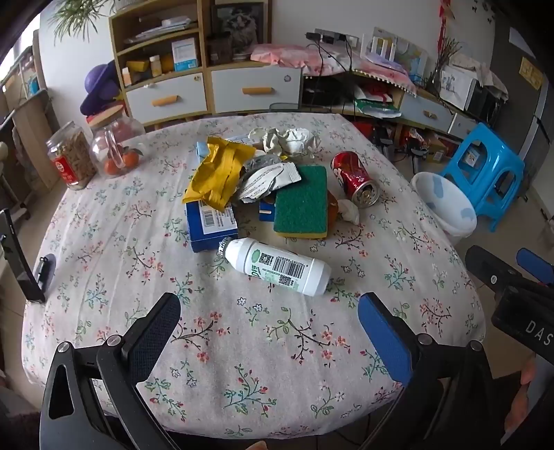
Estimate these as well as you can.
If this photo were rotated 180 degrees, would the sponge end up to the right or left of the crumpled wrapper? left
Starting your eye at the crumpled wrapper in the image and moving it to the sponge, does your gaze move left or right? right
